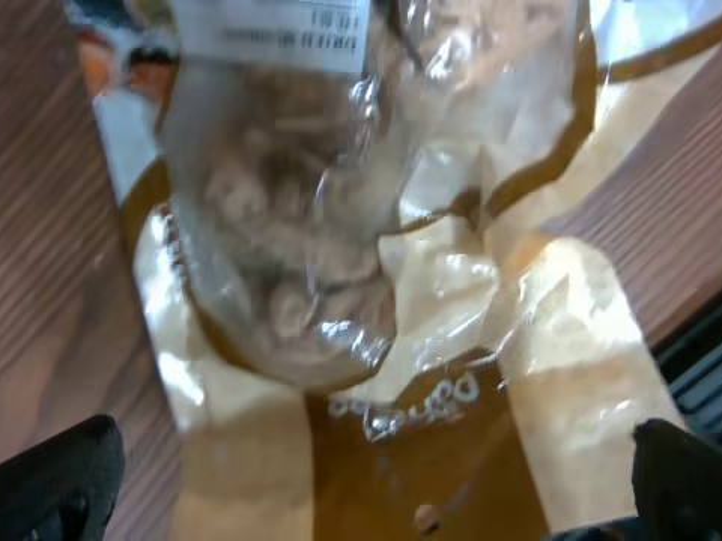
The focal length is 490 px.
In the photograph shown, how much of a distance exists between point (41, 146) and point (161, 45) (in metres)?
0.045

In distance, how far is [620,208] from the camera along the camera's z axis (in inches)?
7.19

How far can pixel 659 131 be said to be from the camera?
0.171 m

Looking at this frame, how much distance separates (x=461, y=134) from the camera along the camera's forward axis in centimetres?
11.1

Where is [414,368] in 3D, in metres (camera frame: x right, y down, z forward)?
(0.017, 0.031, 0.153)

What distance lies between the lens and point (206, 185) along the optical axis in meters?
0.120

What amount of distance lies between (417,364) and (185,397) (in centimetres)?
7.8

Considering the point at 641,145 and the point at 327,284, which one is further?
the point at 641,145

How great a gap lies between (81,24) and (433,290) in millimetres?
110

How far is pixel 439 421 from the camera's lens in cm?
15.9

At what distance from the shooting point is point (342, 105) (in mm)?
99

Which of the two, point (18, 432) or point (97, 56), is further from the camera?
point (18, 432)

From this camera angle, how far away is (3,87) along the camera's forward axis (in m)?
0.121

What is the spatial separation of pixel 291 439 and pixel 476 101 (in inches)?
4.70

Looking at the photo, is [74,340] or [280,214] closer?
[280,214]

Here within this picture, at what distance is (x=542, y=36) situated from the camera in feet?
0.322

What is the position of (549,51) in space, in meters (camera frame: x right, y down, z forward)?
(0.040, -0.046, 0.101)

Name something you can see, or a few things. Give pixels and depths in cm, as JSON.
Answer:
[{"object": "white printed label", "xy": [273, 27], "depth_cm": 9.2}]
